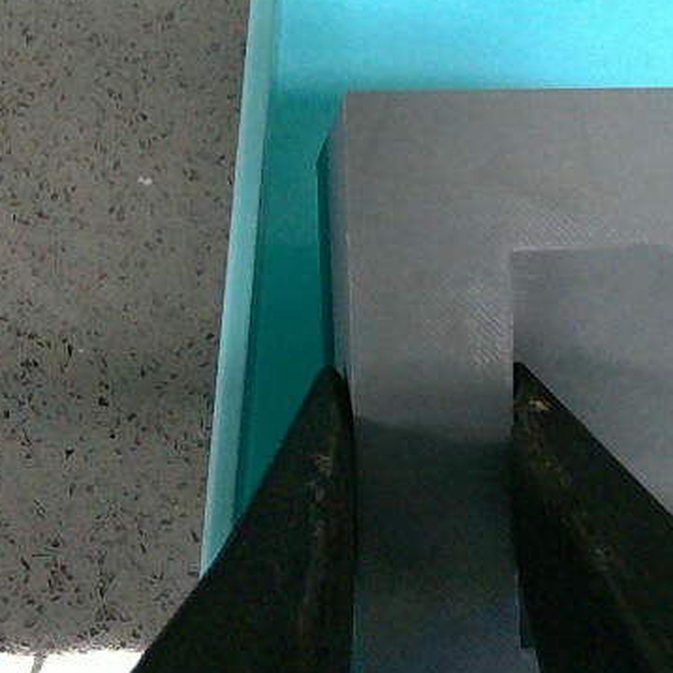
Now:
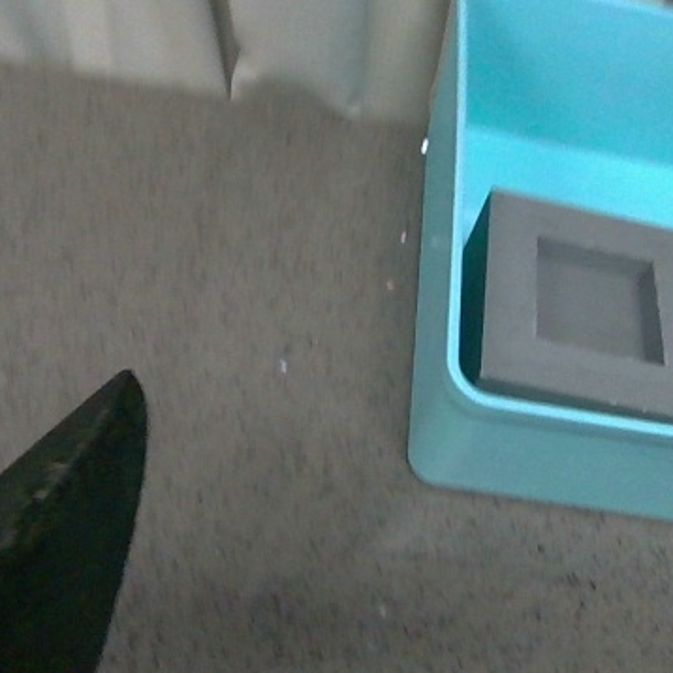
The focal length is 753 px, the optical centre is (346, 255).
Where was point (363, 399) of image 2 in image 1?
[167, 445]
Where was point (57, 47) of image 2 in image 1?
out of view
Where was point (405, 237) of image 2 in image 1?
hidden
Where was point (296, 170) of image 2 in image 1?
out of view
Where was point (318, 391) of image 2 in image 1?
[86, 442]
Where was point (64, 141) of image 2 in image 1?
out of view
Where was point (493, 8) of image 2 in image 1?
out of view
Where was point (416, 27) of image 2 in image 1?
out of view
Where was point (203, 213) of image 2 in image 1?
out of view
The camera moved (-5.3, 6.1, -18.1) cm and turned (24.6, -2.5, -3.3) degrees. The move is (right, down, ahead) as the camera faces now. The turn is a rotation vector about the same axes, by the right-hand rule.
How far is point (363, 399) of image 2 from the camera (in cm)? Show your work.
In image 1: (167, 445)
Lens distortion: small
Corrected for the turn = (167, 445) rotated by (-24.6, 2.5, 3.3) degrees = (140, 841)
Parallax in y = 841 - 399 = 442 px
Pixels from centre = 841 - 255 = 586 px
Depth = (focal length × move down - pixels from centre × move ahead) / parallax = (753 × 6.1 - 586 × (-18.1)) / 442 = (4593.3 - (-10606.6)) / 442 = 15199.9 / 442 = 34.4 cm
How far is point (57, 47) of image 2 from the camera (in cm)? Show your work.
In image 1: out of view, so can't triangulate
Estimated depth ≈ 43.9 cm
